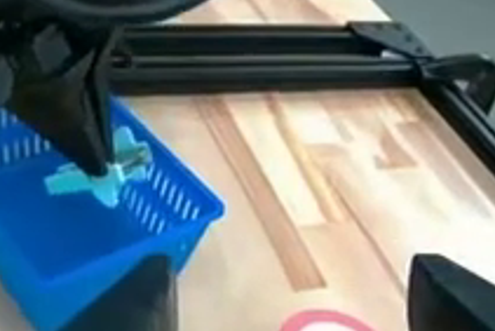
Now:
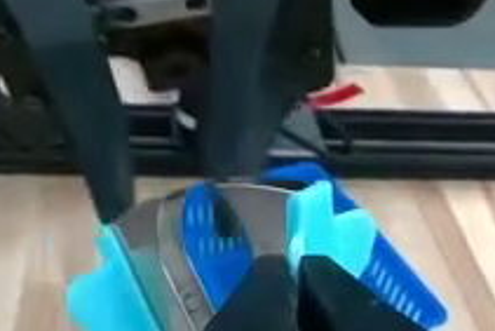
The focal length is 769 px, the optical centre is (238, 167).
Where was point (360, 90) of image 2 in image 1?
hidden
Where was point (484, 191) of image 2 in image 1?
[267, 102]
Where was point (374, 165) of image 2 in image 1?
[157, 80]
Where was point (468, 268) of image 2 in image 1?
[255, 178]
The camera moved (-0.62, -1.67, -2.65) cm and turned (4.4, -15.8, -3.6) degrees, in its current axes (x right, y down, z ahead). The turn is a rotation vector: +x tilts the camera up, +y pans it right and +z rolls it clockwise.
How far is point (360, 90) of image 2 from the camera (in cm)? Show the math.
Same point in image 1: hidden, so can't triangulate
Depth by eye ≈ 70.2 cm
